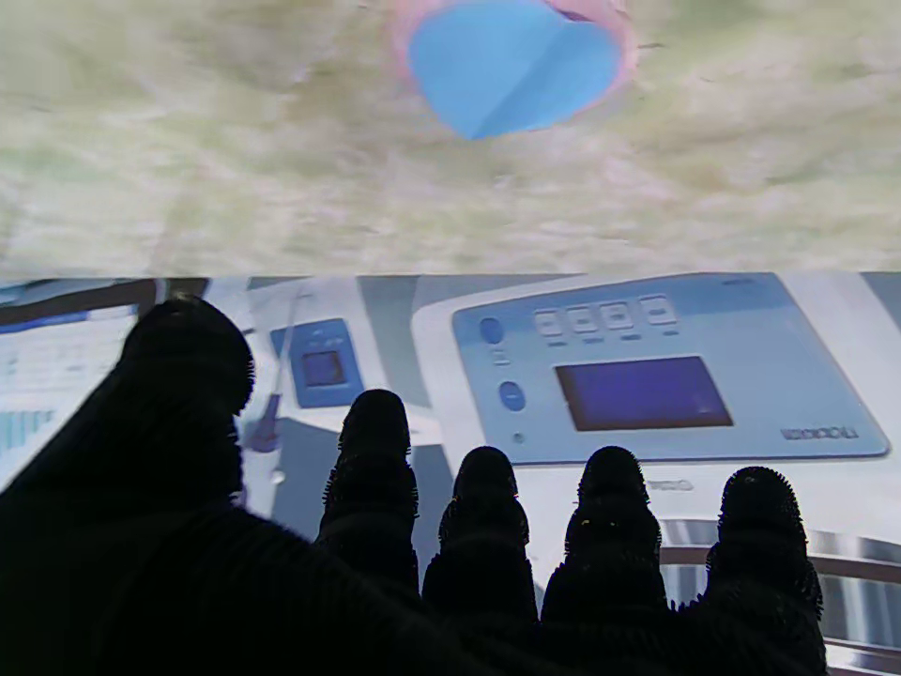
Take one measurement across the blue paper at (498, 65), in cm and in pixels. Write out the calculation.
Actual size ≈ 7.7 cm
Edge pixels: (417, 80), (618, 45)
Size in pixels = √((618 − 417)² + (80 − 45)²) = 204 px
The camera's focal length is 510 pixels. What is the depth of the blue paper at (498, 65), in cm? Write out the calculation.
Depth = focal length × actual size ÷ size in pixels = 510 × 7.7 ÷ 204 = 19.2 cm
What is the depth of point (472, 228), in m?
0.365
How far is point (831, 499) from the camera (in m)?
0.407
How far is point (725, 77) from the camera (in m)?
0.195
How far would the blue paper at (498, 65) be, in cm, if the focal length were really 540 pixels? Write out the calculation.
Depth = focal length × actual size ÷ size in pixels = 540 × 7.7 ÷ 204 = 20.4 cm
